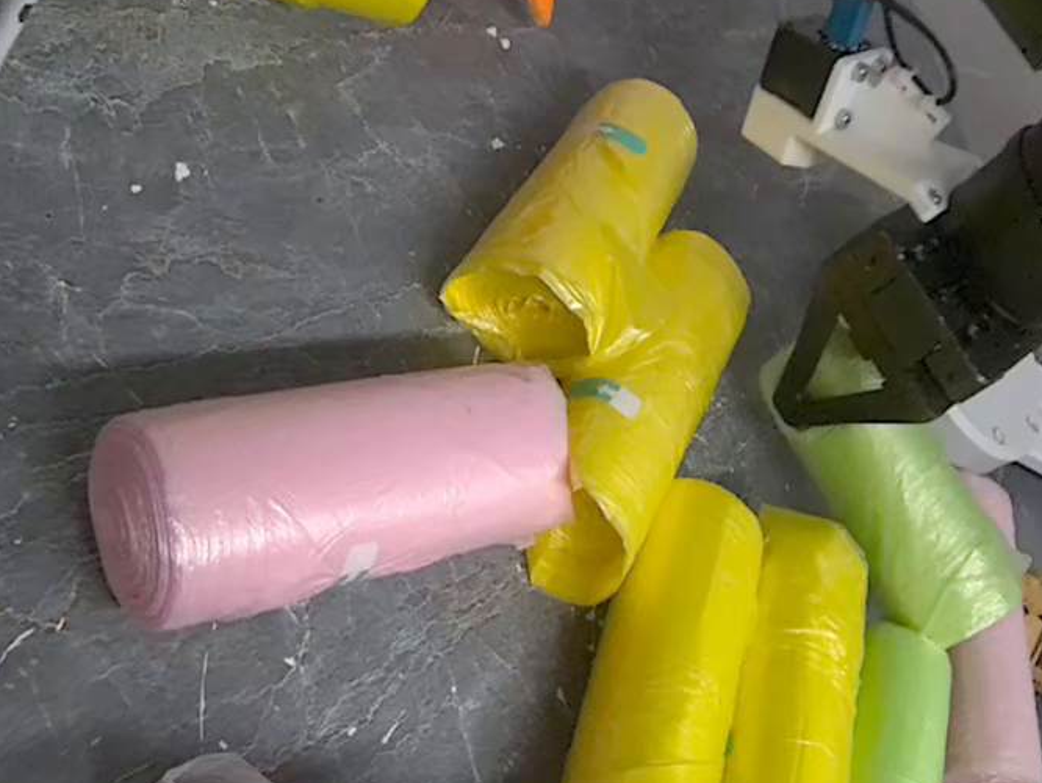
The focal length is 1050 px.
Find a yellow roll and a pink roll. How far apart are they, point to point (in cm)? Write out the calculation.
Yellow roll: at (653, 725), depth: about 31.4 cm
Pink roll: at (277, 497), depth: about 25.3 cm
Offset in the image plane: about 11.7 cm
Depth offset = 31.4 - 25.3 = 6.1 cm
Straight-line distance = sqrt(offset in the image plane^2 + depth offset^2) = sqrt(11.7^2 + 6.1^2) = 13.2 cm
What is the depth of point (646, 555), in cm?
34.8
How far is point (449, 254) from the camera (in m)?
0.38
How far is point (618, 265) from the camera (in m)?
0.36
